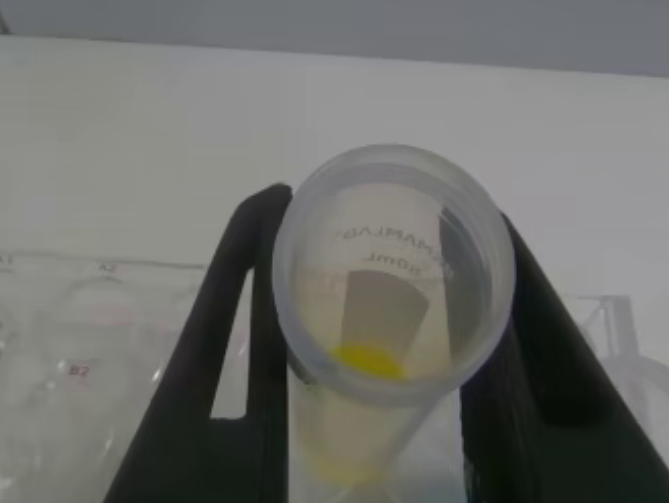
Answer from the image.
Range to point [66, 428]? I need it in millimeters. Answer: approximately 254 millimeters
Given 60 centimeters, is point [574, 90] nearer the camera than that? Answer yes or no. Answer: yes
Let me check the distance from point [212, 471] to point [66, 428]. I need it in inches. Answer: approximately 8.2 inches
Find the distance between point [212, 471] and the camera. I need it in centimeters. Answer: approximately 7.3 centimeters
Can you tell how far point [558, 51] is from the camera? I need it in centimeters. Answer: approximately 35.8 centimeters
